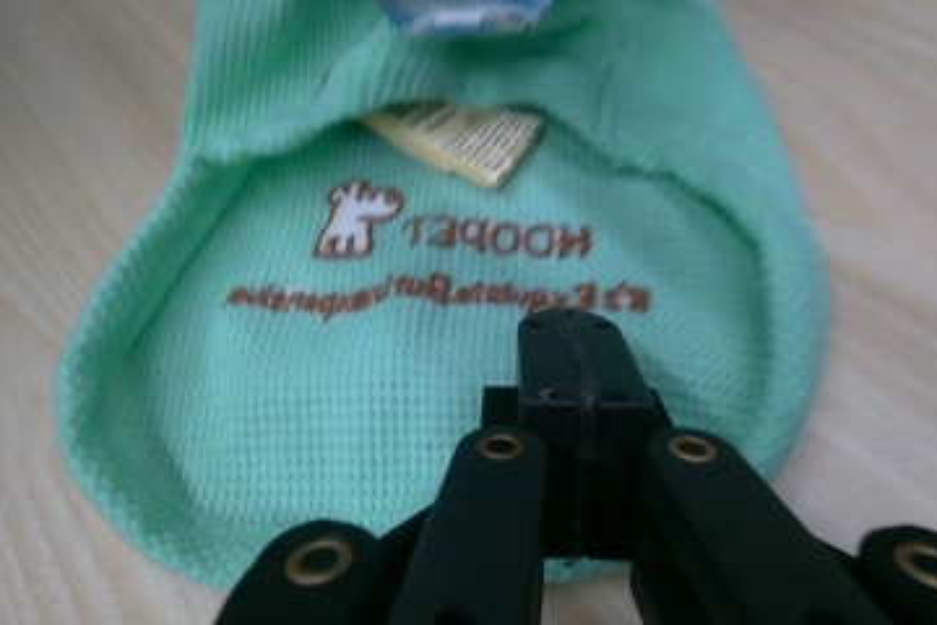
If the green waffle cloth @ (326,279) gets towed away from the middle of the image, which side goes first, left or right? left
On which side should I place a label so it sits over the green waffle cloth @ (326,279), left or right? left
